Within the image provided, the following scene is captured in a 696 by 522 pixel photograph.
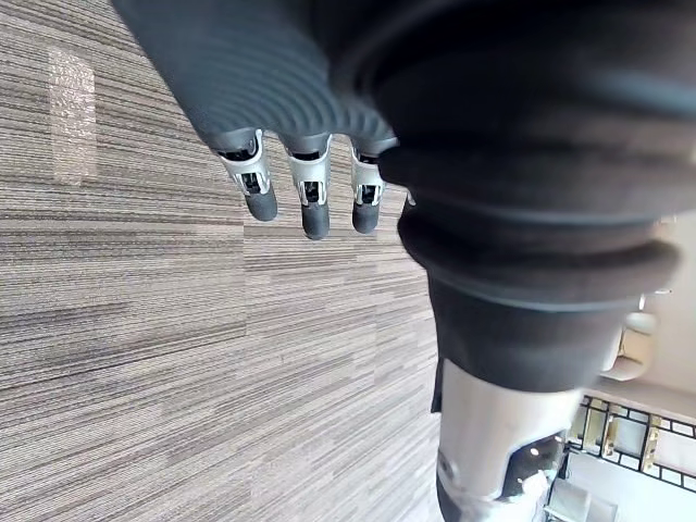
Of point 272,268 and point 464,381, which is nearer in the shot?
point 464,381

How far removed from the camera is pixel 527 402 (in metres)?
0.08

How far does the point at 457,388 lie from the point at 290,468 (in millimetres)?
908

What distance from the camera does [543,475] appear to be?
0.367 feet

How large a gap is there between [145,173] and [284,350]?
45.7 cm

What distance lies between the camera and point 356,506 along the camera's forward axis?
1.08 meters

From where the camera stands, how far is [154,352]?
1.838 feet

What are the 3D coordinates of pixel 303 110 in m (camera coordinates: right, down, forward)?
(-0.013, -0.042, 0.083)

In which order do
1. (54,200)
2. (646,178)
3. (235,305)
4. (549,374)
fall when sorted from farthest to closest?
(235,305), (54,200), (549,374), (646,178)

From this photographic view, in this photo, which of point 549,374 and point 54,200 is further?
point 54,200

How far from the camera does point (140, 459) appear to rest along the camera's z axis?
1.877 ft

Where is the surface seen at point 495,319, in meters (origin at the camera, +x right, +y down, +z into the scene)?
(0.030, 0.010, 0.070)

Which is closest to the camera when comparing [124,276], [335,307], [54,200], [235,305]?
[54,200]

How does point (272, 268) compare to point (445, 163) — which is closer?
point (445, 163)

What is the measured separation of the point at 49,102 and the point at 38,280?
0.754ft

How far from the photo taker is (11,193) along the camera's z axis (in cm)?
39.8

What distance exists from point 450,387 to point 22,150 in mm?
567

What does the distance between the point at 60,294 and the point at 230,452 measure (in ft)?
1.51

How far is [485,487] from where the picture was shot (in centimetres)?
10.5

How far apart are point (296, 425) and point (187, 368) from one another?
352 millimetres

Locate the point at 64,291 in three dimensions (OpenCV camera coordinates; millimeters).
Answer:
(-409, 24, 456)

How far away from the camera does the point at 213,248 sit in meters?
0.60

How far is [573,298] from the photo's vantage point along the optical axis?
6.1 centimetres
